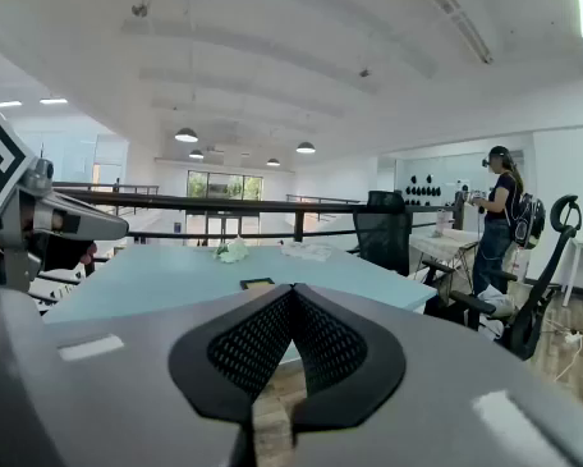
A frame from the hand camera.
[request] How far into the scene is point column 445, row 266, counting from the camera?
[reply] 1.15 metres
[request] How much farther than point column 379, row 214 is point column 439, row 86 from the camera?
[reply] 1.01 metres
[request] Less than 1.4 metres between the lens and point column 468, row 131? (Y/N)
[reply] N
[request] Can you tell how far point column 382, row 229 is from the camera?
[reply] 1.46 metres
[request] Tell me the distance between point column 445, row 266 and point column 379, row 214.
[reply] 0.63 metres
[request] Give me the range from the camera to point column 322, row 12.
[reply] 1.58 metres
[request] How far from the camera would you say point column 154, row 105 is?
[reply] 3.78 metres
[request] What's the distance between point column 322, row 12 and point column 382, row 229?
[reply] 3.04 metres
